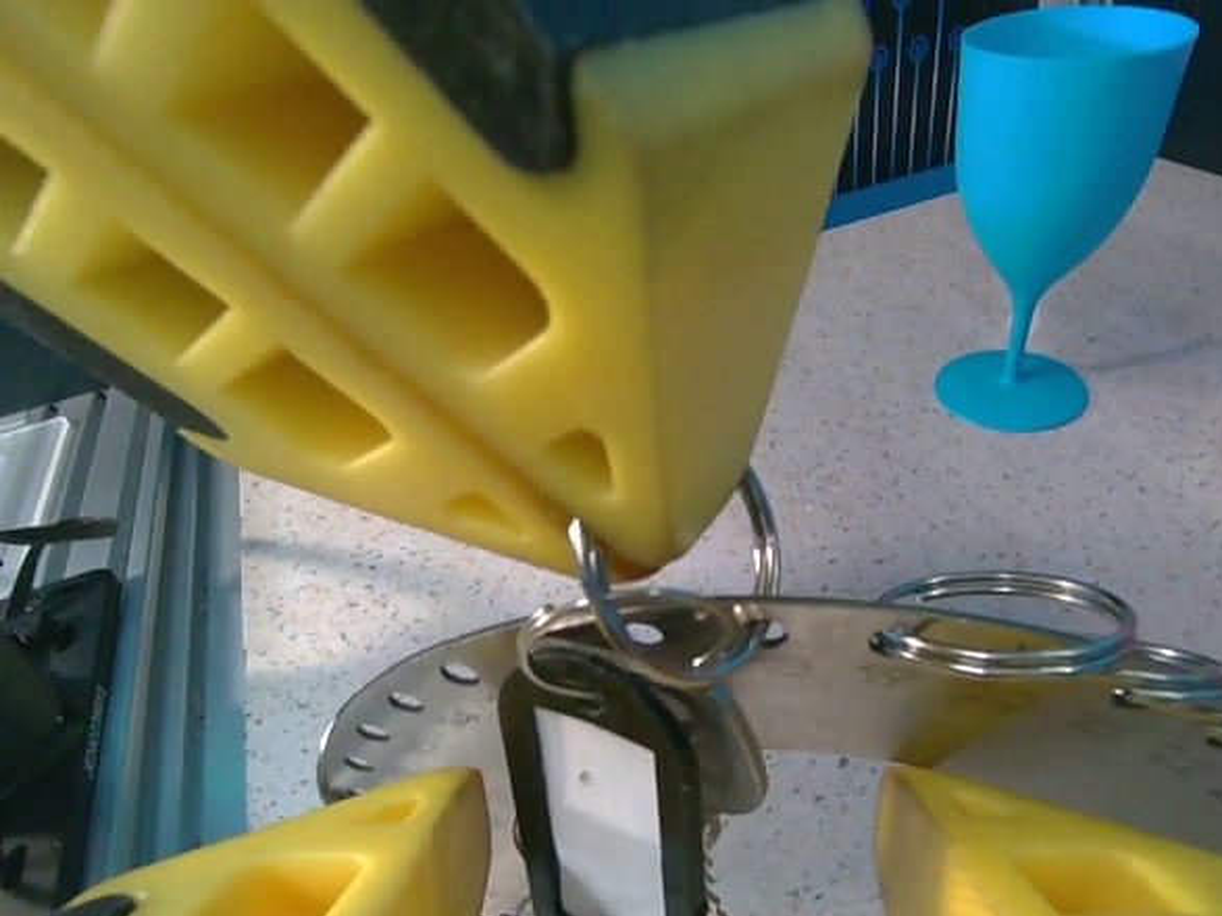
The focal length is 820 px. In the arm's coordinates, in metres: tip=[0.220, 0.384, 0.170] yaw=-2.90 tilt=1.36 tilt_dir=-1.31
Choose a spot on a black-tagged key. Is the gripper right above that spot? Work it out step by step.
Black-tagged key: pixel (608, 823)
Going straight down, the gripper lands at: (681, 810)
Error right in the image ≈ -0.008 m
Error up in the image ≈ 0.000 m
Image right, in the arm's axes = (cos(yaw), sin(yaw)) = (cos(-2.90), sin(-2.90)) = (-0.971, -0.239)
Image up, in the arm's axes = (-sin(yaw), cos(yaw)) = (0.239, -0.971)
Move = error right · image right + error up · image up = -0.008 · (-0.971, -0.239) + 0.000 · (0.239, -0.971) = (0.008, 0.002) m
New position = tip + move = (0.220, 0.384) + (0.008, 0.002) = (0.228, 0.386) m
Distance to move = √(0.008² + 0.002²) = 0.008 m
Lined up (within 0.02 m)? 0.008 < 0.02, so yes
